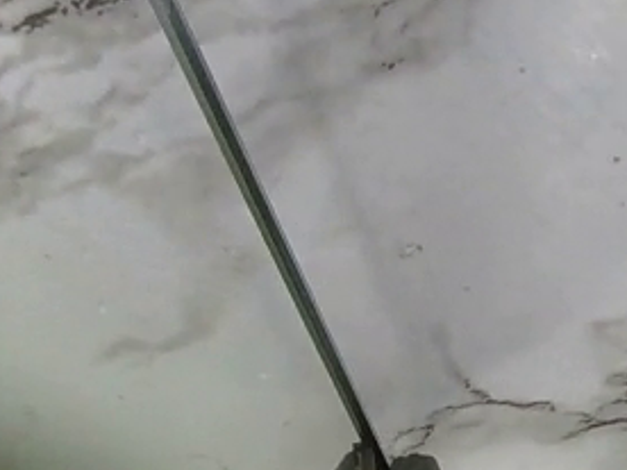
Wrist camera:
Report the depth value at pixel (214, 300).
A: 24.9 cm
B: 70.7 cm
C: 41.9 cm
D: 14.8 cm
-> D
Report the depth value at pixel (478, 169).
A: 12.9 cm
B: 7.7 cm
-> A
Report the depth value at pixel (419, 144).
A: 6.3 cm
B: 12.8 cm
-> B
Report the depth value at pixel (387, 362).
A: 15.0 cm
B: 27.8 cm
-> A
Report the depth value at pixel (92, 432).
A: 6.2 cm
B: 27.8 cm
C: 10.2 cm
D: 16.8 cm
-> D
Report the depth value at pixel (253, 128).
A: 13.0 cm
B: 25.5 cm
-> A
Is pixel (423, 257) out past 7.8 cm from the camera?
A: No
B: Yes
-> B
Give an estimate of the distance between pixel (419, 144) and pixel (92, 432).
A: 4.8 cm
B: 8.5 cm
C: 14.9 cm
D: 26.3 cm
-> B
